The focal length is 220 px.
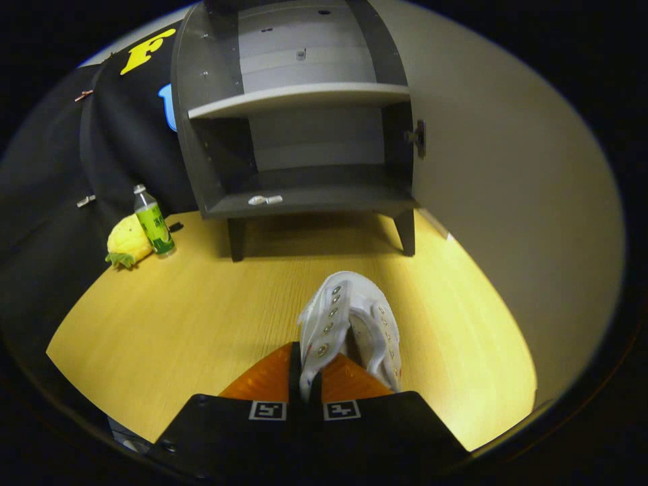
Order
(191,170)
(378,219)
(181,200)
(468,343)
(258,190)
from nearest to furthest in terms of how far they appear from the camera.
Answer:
(468,343), (191,170), (258,190), (378,219), (181,200)

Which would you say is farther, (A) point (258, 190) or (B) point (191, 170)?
(A) point (258, 190)

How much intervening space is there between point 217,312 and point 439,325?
31.1 centimetres

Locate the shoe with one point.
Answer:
(350,324)

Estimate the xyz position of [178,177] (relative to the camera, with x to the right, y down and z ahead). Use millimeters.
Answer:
(-493, -266, 612)

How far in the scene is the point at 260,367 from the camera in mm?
100

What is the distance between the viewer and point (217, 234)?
0.52 m

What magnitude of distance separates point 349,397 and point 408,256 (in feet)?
1.08

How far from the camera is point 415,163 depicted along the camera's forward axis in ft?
0.88

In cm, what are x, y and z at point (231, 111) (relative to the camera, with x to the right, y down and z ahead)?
(-14.3, -24.8, 27.4)

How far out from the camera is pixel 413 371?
0.19 meters

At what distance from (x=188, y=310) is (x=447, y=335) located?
0.38m

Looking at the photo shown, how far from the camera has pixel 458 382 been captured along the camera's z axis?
159mm

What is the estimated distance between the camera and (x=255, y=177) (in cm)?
48.4

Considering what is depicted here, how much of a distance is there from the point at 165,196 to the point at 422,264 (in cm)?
84.0

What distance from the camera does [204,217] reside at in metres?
0.33

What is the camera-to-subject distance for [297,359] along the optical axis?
0.11 metres

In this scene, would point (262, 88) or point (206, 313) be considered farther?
point (262, 88)
